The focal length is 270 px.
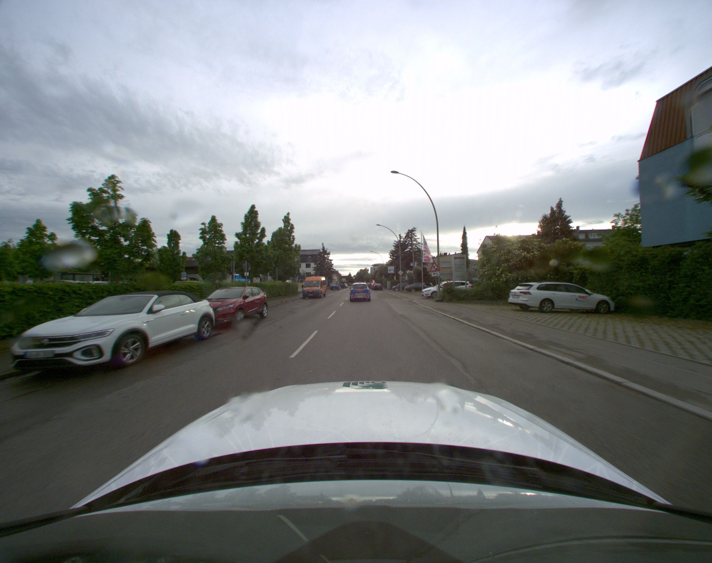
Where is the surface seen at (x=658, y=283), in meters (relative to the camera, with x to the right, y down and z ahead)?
(12.59, 0.13, 11.29)

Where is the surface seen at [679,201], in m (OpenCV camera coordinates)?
(15.74, -3.80, 13.17)

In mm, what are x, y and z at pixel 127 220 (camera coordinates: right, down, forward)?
(-10208, -2552, 11638)

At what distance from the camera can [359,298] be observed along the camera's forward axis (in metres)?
21.2

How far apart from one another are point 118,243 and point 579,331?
1668 cm

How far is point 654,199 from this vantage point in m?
14.3

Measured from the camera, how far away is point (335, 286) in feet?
201

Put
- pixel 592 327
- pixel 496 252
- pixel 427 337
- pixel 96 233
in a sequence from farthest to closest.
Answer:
pixel 496 252, pixel 96 233, pixel 592 327, pixel 427 337

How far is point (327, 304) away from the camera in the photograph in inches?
758

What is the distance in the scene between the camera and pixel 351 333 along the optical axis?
8.10 m

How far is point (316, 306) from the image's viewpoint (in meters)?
18.8

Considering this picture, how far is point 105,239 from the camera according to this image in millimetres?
10573

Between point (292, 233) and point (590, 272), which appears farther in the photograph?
point (292, 233)

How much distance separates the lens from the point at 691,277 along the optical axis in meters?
10.3

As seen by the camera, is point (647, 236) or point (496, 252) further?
point (496, 252)

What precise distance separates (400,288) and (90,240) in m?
41.6

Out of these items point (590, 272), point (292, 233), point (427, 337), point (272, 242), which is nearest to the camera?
point (427, 337)

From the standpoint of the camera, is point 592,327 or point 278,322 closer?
point 592,327

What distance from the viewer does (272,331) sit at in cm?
898

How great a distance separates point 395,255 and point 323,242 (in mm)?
23604

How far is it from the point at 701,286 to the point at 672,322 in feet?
7.82

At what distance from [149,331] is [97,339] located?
1030mm

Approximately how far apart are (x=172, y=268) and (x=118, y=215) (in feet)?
111
